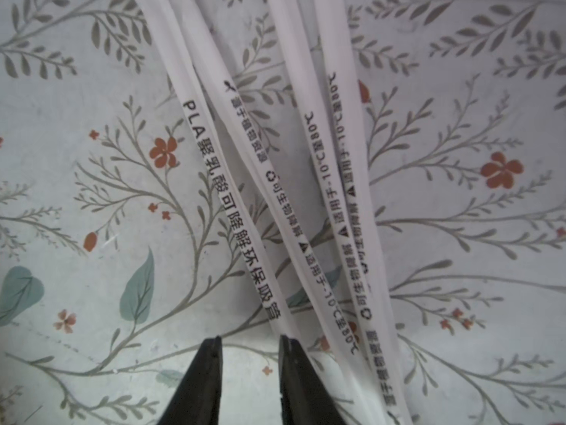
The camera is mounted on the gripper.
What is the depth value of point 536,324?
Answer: 12.1 cm
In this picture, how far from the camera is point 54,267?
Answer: 10.6 cm
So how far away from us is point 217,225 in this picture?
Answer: 11.0 cm
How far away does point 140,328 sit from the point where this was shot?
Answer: 11.1 cm
